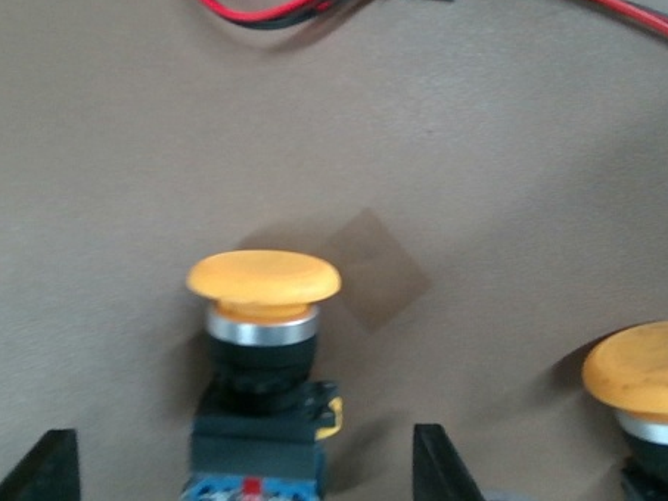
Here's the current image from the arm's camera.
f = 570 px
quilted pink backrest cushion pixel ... not in the image
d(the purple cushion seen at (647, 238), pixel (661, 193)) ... purple cushion not visible
the orange button seen at (260, 401) depth value ... 14.7 cm
pixel (204, 103) depth from viewpoint ... 16.0 cm
